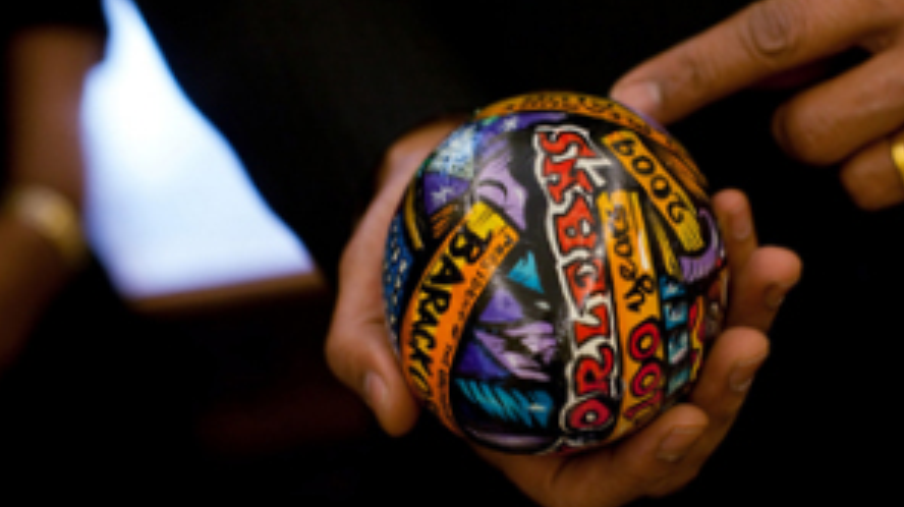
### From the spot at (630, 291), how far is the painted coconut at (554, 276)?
Around 1.0 inches.

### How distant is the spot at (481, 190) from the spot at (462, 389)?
Roughly 2.6 inches in a straight line.

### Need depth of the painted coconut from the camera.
About 11.5 inches.

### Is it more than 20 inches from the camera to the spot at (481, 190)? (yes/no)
no

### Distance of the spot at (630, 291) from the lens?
About 11.6 inches.

